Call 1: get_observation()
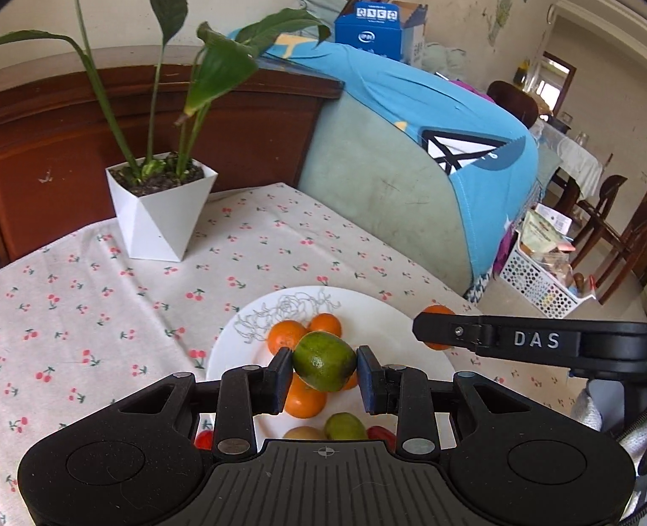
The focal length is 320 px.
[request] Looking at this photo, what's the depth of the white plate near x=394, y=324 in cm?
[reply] about 29 cm
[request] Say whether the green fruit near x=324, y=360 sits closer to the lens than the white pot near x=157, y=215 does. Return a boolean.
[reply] true
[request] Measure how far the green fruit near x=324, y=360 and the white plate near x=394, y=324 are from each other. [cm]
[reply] about 16 cm
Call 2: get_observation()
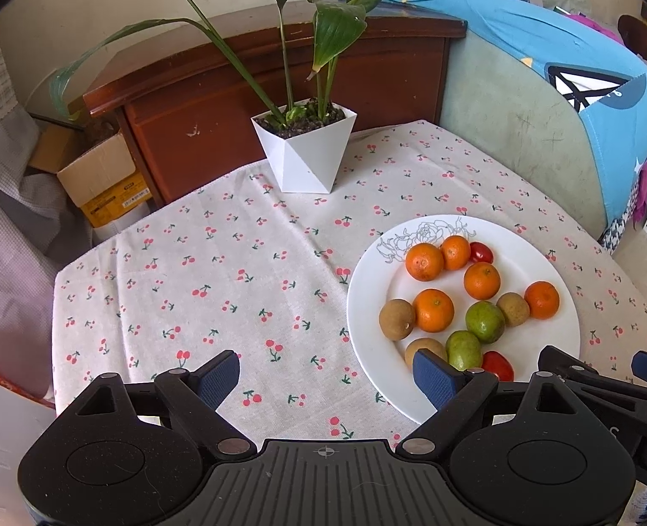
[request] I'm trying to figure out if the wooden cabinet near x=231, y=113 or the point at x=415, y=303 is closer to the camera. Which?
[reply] the point at x=415, y=303
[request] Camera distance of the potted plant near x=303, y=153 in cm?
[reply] about 29 cm
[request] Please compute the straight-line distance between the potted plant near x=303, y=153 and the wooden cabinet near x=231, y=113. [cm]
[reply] about 11 cm
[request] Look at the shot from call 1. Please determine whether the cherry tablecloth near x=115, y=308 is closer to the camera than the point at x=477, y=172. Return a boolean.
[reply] true
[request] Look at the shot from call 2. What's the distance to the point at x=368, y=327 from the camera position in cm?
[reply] about 23 cm
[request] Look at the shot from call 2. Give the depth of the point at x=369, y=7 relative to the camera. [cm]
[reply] about 25 cm
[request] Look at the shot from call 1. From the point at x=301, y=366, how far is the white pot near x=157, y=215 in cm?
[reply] about 19 cm
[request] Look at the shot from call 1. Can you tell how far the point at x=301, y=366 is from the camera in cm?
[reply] about 14 cm
